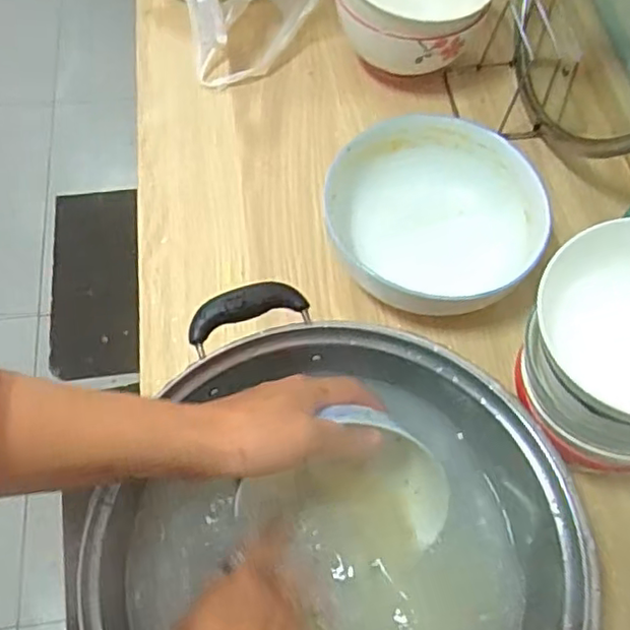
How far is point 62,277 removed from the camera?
4.414ft

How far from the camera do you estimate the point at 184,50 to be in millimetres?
682

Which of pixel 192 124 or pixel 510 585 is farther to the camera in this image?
pixel 192 124

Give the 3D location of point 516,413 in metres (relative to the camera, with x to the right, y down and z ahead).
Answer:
(0.123, 0.060, 0.397)

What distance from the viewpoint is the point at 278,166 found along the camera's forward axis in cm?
62.5

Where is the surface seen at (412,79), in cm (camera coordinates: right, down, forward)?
(10.0, -24.3, 67.2)

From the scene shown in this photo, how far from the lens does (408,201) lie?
57.8cm

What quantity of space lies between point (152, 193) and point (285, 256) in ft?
0.433

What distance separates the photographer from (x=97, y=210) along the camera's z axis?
1439 millimetres

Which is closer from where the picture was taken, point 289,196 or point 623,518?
point 623,518

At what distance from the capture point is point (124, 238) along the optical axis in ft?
4.671

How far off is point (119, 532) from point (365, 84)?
49.2 centimetres

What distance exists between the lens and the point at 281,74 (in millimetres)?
673

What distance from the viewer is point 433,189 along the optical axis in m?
0.579

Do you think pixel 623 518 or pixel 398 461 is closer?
pixel 398 461

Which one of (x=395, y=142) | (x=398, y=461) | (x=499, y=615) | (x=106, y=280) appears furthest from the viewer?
(x=106, y=280)

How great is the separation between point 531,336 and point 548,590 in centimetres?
15.7

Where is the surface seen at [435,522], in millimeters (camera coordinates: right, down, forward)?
(75, 130, 407)

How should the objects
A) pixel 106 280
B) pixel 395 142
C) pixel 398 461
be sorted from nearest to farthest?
pixel 398 461 → pixel 395 142 → pixel 106 280

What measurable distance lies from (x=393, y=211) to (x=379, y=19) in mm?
178

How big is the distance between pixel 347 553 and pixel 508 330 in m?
0.246

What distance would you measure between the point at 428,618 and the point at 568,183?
448 mm

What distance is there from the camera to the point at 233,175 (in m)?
0.621
